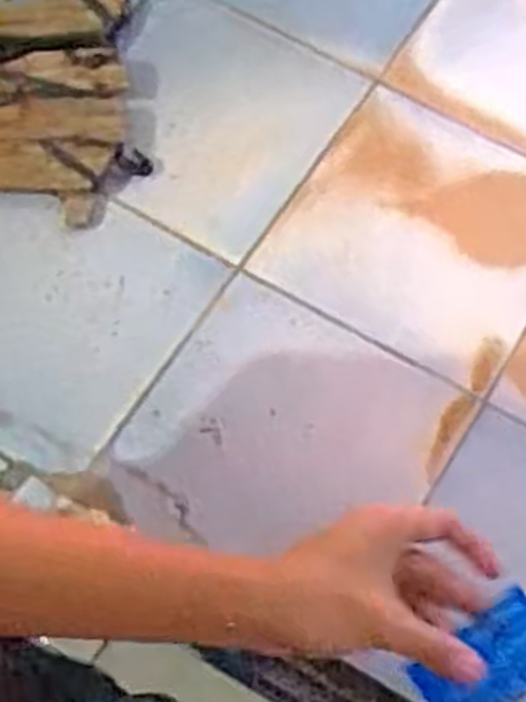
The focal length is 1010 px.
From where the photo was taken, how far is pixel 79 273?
30.61 inches

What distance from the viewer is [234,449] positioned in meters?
0.699

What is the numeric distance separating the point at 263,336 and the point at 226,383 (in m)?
0.047

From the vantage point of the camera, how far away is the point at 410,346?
0.724 meters

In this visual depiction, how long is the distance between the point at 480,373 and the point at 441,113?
0.234 m

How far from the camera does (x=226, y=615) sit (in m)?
0.499

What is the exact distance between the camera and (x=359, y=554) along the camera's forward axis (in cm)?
52.9

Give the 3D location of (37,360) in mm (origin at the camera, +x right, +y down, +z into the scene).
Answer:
(-157, 8, 738)

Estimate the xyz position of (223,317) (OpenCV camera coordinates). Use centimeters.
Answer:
(-2.7, -2.4, 74.6)

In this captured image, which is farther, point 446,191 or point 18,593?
point 446,191

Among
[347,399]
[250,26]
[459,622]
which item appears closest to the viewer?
[459,622]

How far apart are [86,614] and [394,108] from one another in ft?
1.632

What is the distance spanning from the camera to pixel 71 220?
31.16 inches

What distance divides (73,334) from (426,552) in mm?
325

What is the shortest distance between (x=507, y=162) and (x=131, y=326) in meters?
0.323

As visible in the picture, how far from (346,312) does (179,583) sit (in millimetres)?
303

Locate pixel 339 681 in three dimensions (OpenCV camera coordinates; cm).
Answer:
(4.7, 20.5, 61.3)

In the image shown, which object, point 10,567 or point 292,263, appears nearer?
point 10,567

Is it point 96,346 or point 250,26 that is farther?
point 250,26

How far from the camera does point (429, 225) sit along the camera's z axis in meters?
0.784

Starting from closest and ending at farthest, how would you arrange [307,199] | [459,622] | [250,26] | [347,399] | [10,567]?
[10,567], [459,622], [347,399], [307,199], [250,26]

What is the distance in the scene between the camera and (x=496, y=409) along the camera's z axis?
69.9 cm

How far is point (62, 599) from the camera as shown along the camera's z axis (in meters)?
0.490
